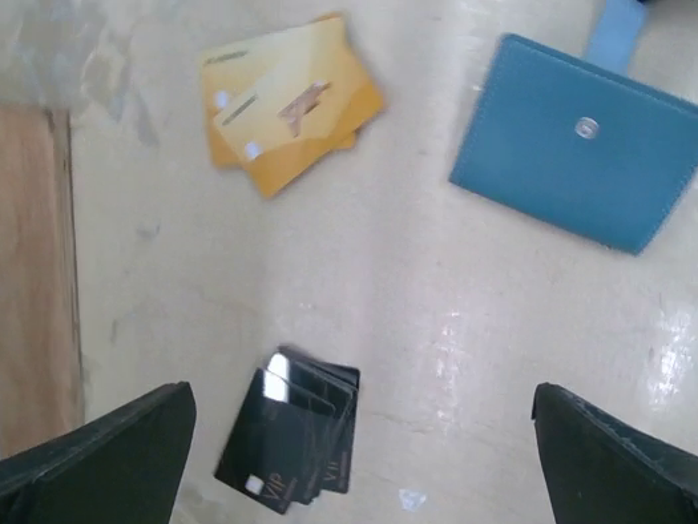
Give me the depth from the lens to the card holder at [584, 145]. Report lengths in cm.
26.7 cm, roughly.
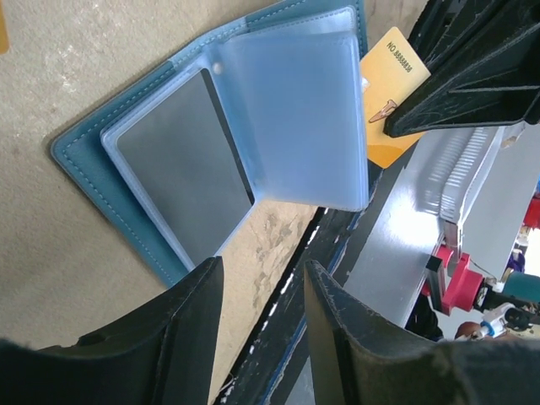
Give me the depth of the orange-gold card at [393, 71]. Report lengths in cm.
17.1 cm, roughly.
